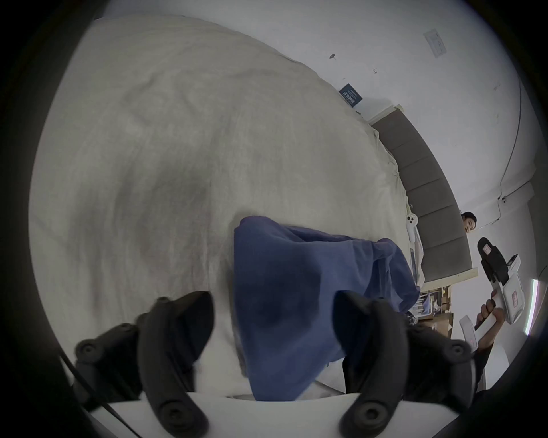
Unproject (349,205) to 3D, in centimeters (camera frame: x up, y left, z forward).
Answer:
(2.6, -13.4, 27.0)

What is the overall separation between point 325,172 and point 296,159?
67 mm

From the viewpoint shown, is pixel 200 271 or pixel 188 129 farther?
pixel 188 129

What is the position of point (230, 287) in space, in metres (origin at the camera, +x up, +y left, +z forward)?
(-0.052, 0.034, 0.113)

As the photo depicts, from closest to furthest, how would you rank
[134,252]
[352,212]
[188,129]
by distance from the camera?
1. [134,252]
2. [188,129]
3. [352,212]

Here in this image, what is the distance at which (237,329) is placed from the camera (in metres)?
0.103

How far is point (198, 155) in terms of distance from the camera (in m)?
0.127

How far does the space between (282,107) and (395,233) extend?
1.595ft

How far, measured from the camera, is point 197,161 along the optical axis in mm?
124

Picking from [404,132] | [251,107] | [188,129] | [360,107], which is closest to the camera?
[188,129]

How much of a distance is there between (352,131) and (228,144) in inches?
20.63

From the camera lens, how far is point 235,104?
0.174 meters

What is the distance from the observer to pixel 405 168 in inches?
27.78

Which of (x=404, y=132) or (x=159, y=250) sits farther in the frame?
(x=404, y=132)

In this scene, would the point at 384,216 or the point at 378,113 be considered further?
the point at 378,113

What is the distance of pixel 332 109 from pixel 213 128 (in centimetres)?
47.7

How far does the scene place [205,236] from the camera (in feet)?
0.368

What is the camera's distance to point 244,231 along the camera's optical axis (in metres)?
0.130

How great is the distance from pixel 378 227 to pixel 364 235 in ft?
0.345

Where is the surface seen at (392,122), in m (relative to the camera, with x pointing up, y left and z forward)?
(0.679, -0.822, 0.801)

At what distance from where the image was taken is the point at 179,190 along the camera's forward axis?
0.108m

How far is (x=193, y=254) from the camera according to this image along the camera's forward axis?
103 millimetres
